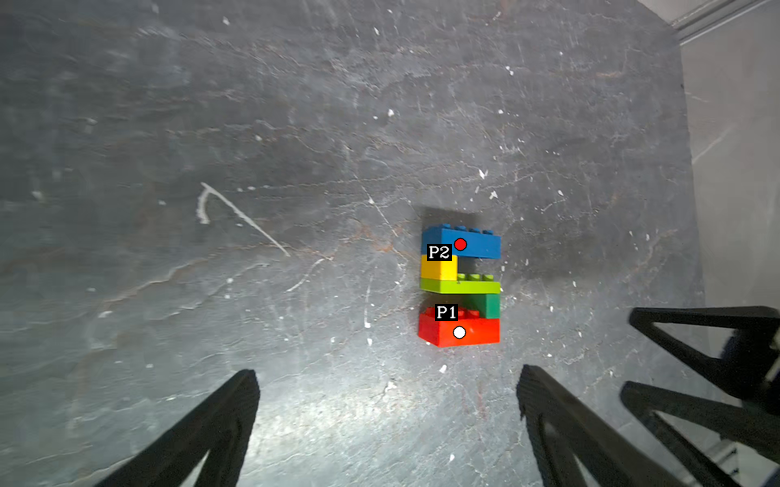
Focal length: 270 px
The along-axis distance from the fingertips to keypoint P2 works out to 134 mm.
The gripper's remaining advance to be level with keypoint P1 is 98 mm.
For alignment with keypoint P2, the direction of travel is right.
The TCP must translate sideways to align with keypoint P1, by 56 mm right.
